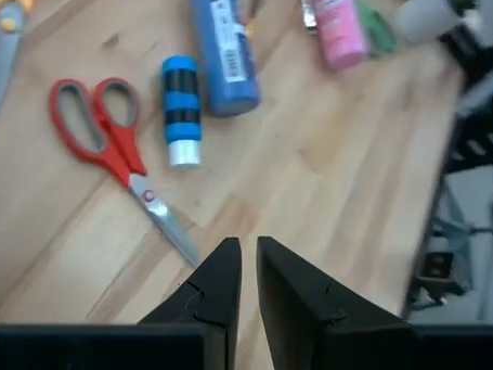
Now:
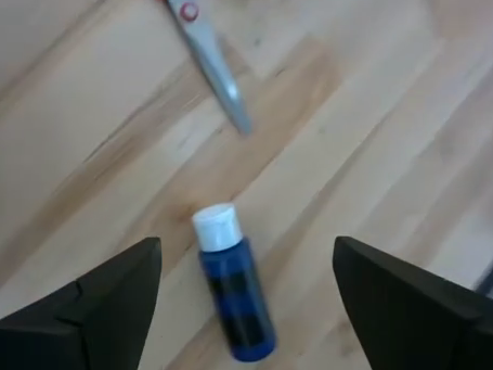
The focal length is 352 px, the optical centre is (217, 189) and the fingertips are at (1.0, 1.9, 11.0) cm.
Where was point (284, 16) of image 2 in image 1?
[212, 184]
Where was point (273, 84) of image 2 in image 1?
[213, 228]
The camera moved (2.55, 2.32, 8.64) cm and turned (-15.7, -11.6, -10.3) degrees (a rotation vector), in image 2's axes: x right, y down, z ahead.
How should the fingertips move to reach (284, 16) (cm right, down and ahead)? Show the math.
Same point in image 1: (212, 184)
Lens distortion: small
With the camera's turn undone = (212, 184) rotated by (15.7, 11.6, 10.3) degrees = (296, 90)
Disparity in y = 90 − 16 = 74 px
Pixels from centre = 90 − 189 = -99 px
Depth = (focal length × move down − pixels from centre × move ahead) ÷ disparity = (352 × 2.32 − (-99) × 8.64) ÷ 74 = (816.64 − (-855.36)) ÷ 74 = 1672 ÷ 74 = 22.6 cm
Right of the camera = (x − centre x) × depth ÷ focal length = (284 − 217) × 22.6 ÷ 352 = 4.3 cm
Down from the camera = (y − centre y) × depth ÷ focal length = (16 − 189) × 22.6 ÷ 352 = -11.1 cm
From the fingertips = (right, down, depth) − fingertips = (4.3, -11.1, 22.6) − (1.0, 1.9, 11.0) = (3.3, -13.0, 11.6) cm
Would closing now pinch that exact spot? no
